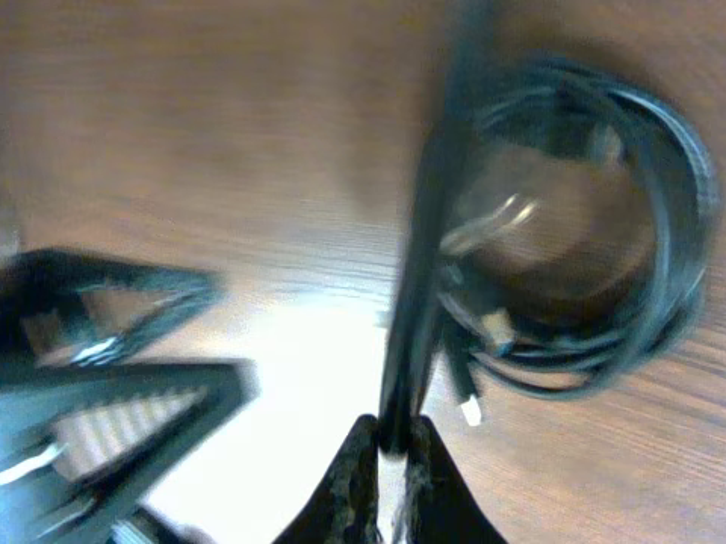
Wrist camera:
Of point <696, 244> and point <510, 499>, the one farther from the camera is point <510, 499>.
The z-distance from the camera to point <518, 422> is 23.4 cm.
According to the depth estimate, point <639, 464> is 20.2 cm from the camera.
